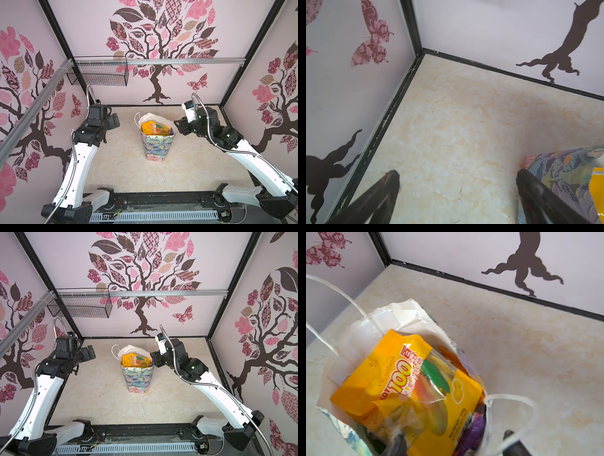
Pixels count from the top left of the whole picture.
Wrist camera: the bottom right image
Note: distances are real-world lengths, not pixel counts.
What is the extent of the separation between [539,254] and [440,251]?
34.1 cm

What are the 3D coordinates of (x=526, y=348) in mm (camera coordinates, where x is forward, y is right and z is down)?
(493, 191, 11)

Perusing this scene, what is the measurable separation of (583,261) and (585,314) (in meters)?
0.149

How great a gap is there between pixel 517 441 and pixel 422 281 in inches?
26.95

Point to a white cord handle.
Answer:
(509, 396)

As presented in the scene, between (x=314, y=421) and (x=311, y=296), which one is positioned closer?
(x=314, y=421)

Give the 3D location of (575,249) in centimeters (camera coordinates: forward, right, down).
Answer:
(45.8, 30.2, -22.3)

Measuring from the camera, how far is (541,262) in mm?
521

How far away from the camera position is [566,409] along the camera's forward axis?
0.404 m

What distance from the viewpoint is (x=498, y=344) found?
0.513 m

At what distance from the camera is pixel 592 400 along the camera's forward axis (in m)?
0.406

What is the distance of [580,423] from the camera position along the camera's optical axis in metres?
0.388

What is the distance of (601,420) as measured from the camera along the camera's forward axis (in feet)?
1.265

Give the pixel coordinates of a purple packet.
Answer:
[473, 429]

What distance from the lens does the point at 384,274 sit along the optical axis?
2.474 ft

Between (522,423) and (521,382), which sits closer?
(522,423)

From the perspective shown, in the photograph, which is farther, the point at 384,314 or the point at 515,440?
the point at 384,314

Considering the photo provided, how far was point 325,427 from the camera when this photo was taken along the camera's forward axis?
46.5 centimetres

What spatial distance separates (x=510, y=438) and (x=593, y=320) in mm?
558
